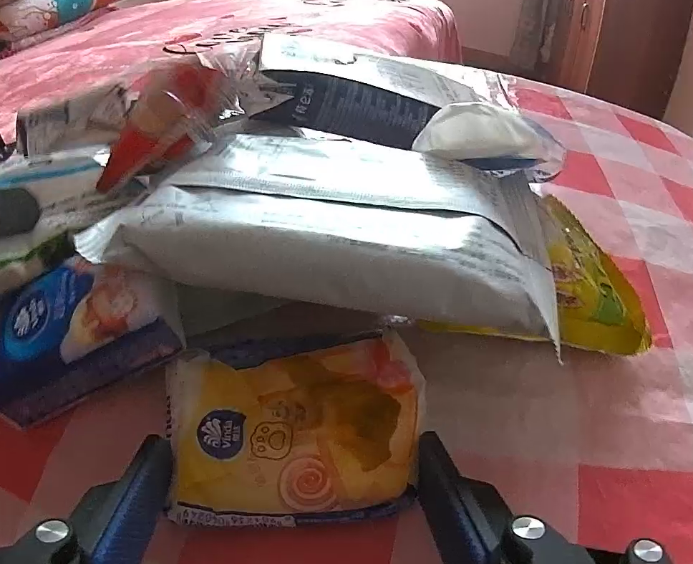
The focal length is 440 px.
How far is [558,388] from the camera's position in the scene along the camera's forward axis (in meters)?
0.140

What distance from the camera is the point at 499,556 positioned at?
68mm

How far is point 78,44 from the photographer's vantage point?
1.074 m

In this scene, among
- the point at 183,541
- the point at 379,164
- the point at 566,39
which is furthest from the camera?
the point at 566,39

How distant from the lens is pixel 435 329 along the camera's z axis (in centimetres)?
15.7

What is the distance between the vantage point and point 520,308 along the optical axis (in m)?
0.107

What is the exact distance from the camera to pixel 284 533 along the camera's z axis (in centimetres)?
10.6

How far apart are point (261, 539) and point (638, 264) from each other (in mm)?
208

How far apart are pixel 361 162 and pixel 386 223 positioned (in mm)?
38

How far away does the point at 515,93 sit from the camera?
337 millimetres

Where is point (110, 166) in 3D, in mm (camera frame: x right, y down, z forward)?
(-91, -48, 152)

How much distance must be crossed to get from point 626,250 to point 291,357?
18.3cm

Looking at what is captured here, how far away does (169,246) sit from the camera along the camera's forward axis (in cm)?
11.4

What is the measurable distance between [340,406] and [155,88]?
0.138m

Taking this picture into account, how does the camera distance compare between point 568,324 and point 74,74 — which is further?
point 74,74

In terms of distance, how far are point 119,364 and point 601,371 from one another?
169 mm

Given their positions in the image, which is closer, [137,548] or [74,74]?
[137,548]

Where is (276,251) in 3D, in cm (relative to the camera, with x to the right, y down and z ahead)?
(-1.8, -0.8, 11.2)

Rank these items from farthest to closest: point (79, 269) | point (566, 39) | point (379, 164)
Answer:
point (566, 39) > point (379, 164) > point (79, 269)

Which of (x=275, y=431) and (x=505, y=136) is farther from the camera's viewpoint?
(x=505, y=136)

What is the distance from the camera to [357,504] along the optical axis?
105 millimetres

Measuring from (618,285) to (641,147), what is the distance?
0.232m

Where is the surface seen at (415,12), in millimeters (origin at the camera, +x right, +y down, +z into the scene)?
(210, -751, 1056)
